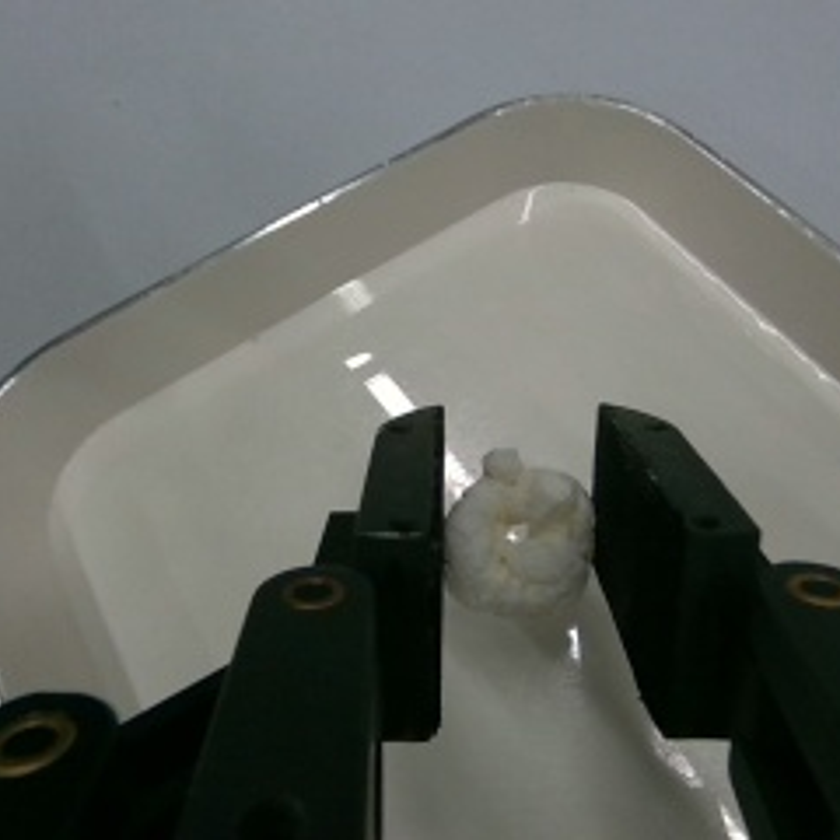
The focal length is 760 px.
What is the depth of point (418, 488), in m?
0.081
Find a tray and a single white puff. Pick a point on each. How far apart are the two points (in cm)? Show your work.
Tray: at (243, 264), depth ~ 14.5 cm
Single white puff: at (519, 544), depth ~ 9.1 cm
Difference in the image plane ~ 6.6 cm
Depth difference = 14.5 - 9.1 = 5.4 cm
Total distance = sqrt(difference in the image plane**2 + depth difference**2) = sqrt(6.6**2 + 5.4**2) = 8.5 cm
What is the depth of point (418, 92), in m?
0.191
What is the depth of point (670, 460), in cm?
8.3
